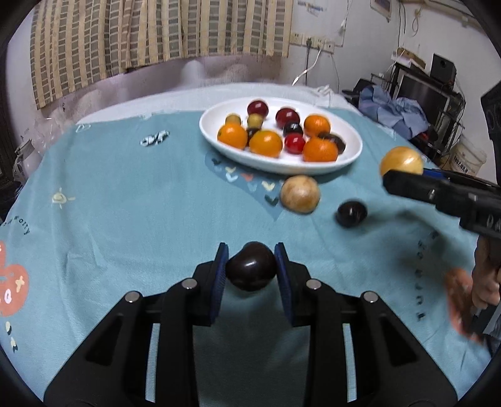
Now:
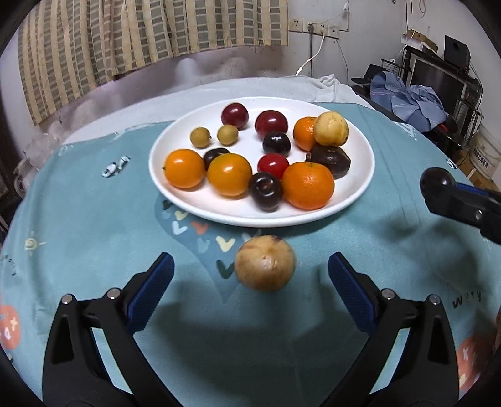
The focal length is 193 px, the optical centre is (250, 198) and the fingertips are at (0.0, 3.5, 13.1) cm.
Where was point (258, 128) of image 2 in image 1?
[279, 119]
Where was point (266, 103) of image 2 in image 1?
[280, 103]
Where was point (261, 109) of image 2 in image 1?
[279, 106]
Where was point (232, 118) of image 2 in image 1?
[256, 111]
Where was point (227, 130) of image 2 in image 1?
[256, 117]
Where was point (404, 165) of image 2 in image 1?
[383, 152]
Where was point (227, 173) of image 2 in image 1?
[267, 141]
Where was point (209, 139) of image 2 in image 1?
[241, 124]
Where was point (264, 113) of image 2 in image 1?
[283, 109]
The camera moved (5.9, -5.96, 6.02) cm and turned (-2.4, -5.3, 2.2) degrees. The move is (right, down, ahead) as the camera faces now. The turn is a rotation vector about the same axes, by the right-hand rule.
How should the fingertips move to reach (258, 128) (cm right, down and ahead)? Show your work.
Same point in image 1: (279, 119)
Lens distortion: small
Without the rotation = (279, 119) rotated by (2.4, 5.3, -2.2) degrees = (295, 106)
Parallax in x = 295 - 258 = 37 px
Pixels from centre = 295 - 250 = 45 px
Depth = (focal length * move right - pixels from centre * move ahead) / parallax = (193 * 5.9 - 45 * 6.02) / 37 = (1138.7 - 270.9) / 37 = 867.8 / 37 = 23.5 cm
Right of the camera ≈ 1.1 cm
Down from the camera ≈ -9.0 cm
Offset = (right, down, depth) - fingertips = (1.1, -9.0, 23.5) - (0.0, 3.5, 13.1) = (1.1, -12.5, 10.4) cm
Would the fingertips close on that exact spot? no
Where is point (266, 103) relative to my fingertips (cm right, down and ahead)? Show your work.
Same point in image 1: (280, 103)
Lens distortion: too large to triangulate
Estimated depth ≈ 28.9 cm
Right of the camera ≈ 2.7 cm
Down from the camera ≈ -15.8 cm
Offset = (right, down, depth) - fingertips = (2.7, -15.8, 28.9) - (0.0, 3.5, 13.1) = (2.7, -19.3, 15.8) cm
Would the fingertips close on that exact spot? no
